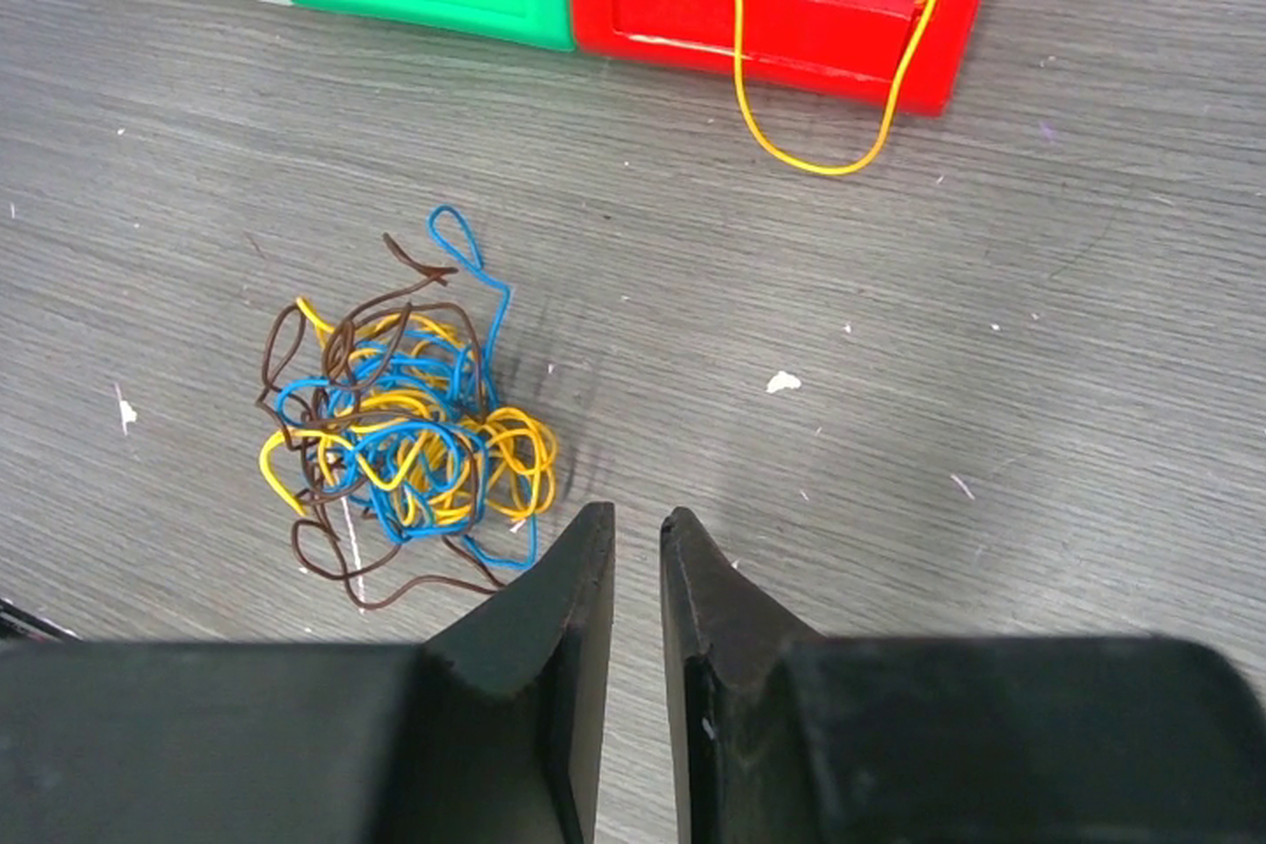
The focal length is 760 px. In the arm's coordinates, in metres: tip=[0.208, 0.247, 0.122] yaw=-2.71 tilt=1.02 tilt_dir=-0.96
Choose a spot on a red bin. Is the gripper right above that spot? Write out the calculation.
Red bin: pixel (825, 44)
Spot straight below the gripper: (731, 521)
Offset right in the image: about 0.038 m
Offset up in the image: about 0.137 m
Image right, in the arm's axes = (cos(yaw), sin(yaw)) = (cos(-2.71), sin(-2.71)) = (-0.908, -0.418)
Image up, in the arm's axes = (-sin(yaw), cos(yaw)) = (0.418, -0.908)
Move = offset right * image right + offset up * image up = 0.038 * (-0.908, -0.418) + 0.137 * (0.418, -0.908) = (0.023, -0.140) m
New position = tip + move = (0.208, 0.247) + (0.023, -0.140) = (0.231, 0.107) m
Distance to move = sqrt(0.023^2 + (-0.140)^2) = 0.142 m
Lined up (within 0.02 m)? 0.142 >= 0.02, so no
